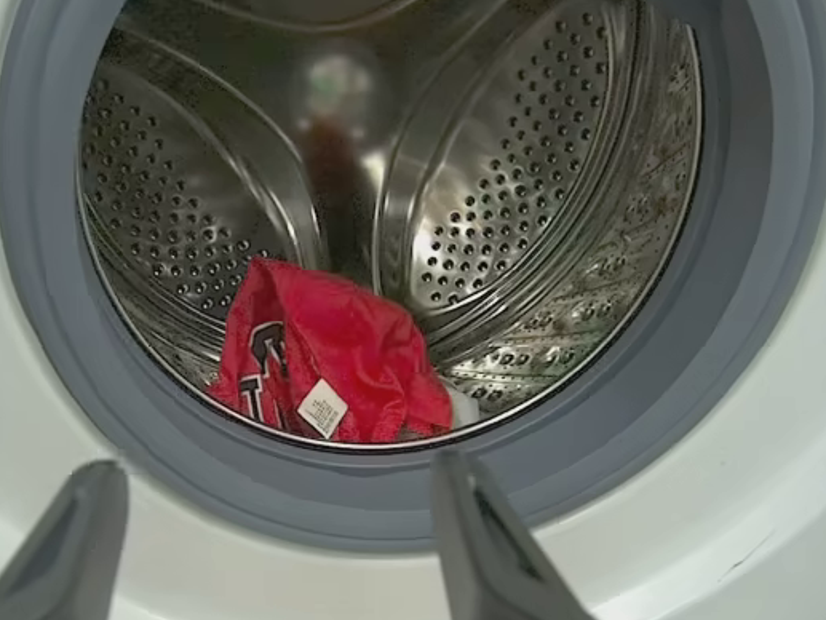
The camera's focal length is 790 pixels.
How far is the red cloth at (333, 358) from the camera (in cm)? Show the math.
True size ~ 14.0 cm
Edge pixels: (227, 331), (445, 388)
Size in the image = sqrt((445 - 227)**2 + (388 - 331)**2) = 225 px
Distance from the camera = focal length * true size / size in the image = 790 * 14.0 / 225 = 49.2 cm
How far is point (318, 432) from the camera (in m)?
0.46
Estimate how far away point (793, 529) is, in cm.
36.9
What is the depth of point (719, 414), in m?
0.36
